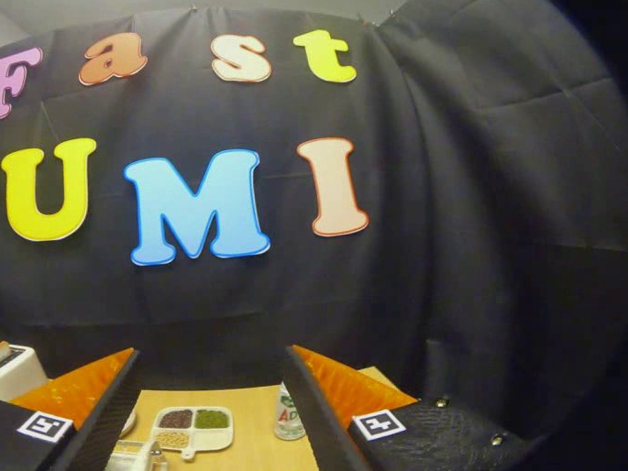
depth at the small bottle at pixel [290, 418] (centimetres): 41
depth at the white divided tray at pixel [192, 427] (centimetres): 43
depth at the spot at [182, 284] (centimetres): 66
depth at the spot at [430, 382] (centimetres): 81
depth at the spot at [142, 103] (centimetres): 63
